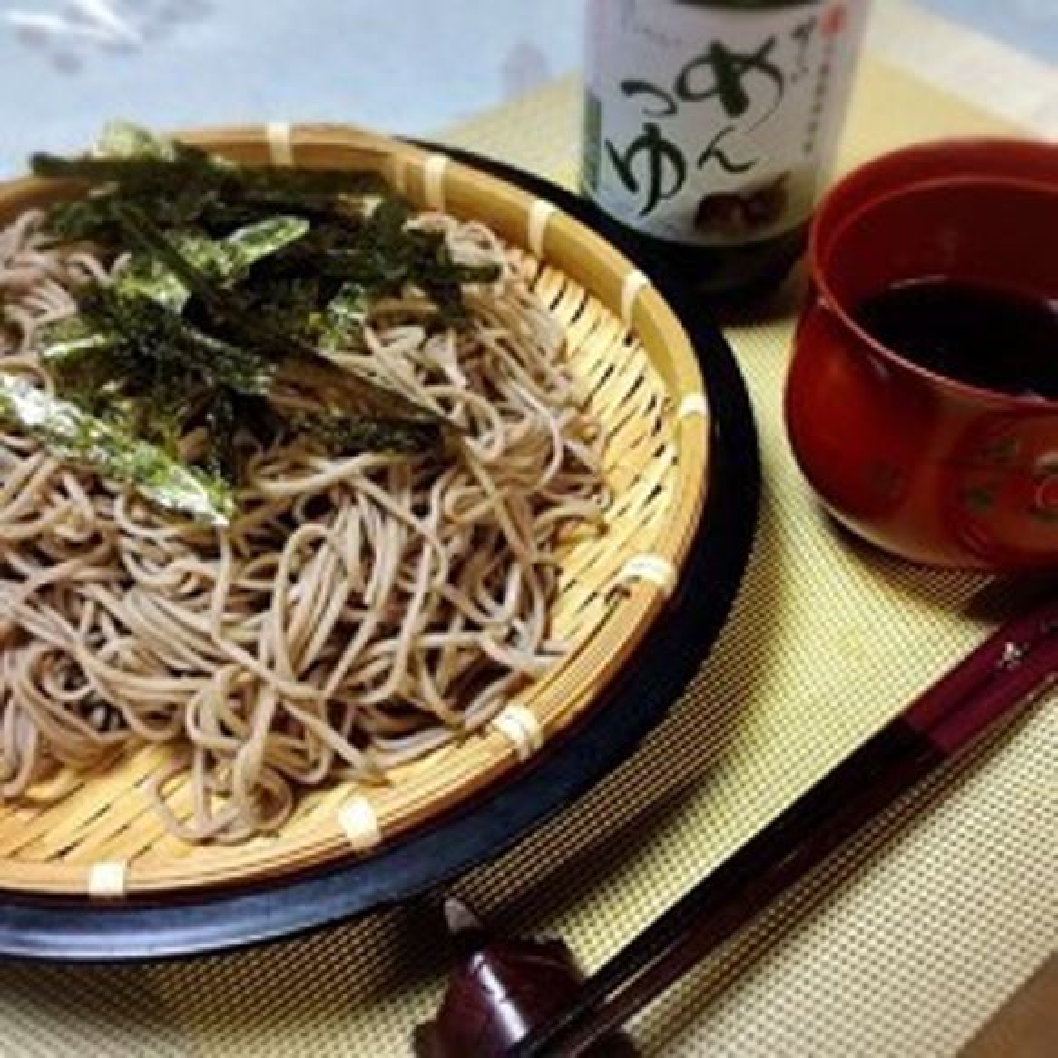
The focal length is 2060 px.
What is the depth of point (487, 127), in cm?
69.7
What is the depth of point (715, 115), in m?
0.56
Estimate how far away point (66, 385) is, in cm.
52.4
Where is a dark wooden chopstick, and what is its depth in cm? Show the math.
Location: (815, 828)
Endpoints: (521, 1057), (1055, 626)
Span in the image = √((1055 - 521)² + (1057 - 626)²) = 686 px
Physical span ≈ 15.9 cm
Distance = focal length · physical span / span in the image = 2060 · 15.9 / 686 = 47.7 cm
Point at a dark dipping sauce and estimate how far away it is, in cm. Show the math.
Location: (969, 333)
Endpoints: (861, 303), (1057, 356)
Span in the image = √((1057 - 861)² + (356 - 303)²) = 203 px
Physical span ≈ 5.3 cm
Distance = focal length · physical span / span in the image = 2060 · 5.3 / 203 = 53.8 cm
